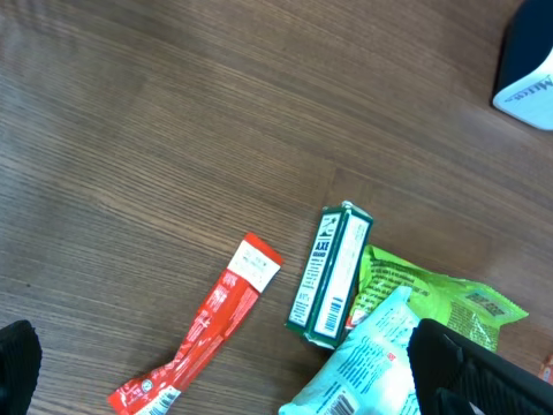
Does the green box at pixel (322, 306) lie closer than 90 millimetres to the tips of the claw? no
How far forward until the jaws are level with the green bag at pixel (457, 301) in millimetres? 148 millimetres
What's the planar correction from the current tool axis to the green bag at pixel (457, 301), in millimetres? 173 millimetres right; 112 millimetres down
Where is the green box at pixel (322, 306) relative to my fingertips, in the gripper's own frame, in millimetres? 64 millimetres right; 96 millimetres down; 124 millimetres forward
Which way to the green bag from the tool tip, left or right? right
